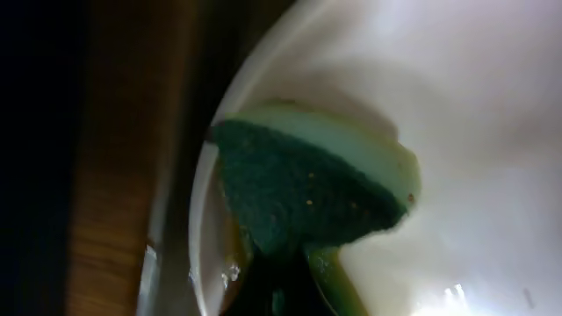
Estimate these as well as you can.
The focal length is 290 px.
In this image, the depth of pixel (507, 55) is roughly 85mm.
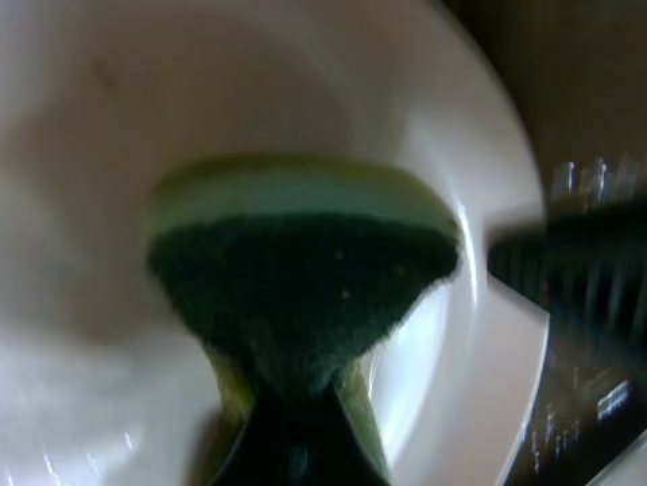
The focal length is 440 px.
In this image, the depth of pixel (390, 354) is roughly 122mm.
